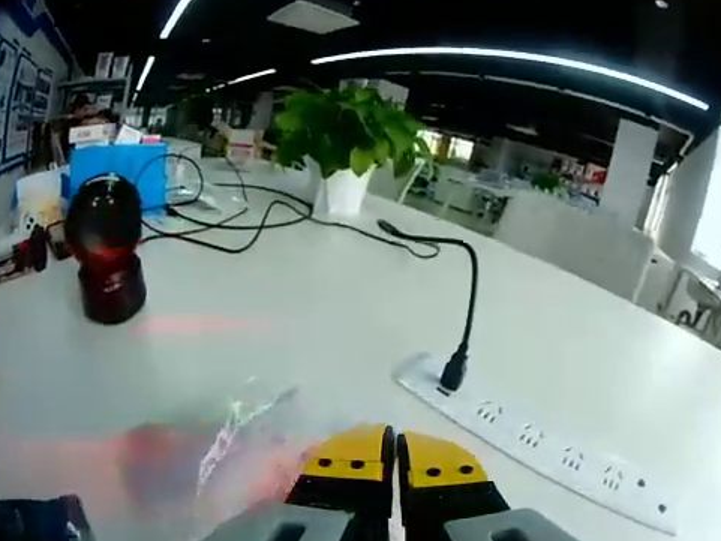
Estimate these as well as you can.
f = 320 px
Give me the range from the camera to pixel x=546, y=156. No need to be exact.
It's 15 feet away.
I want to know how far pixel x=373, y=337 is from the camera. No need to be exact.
Somewhere near 1 foot.
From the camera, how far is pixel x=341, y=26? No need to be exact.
Roughly 10 feet.
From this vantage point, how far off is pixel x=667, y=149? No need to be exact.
I'd estimate 10 feet.
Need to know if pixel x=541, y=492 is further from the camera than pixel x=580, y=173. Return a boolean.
false
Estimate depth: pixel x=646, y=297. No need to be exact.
Somewhere near 6 feet.
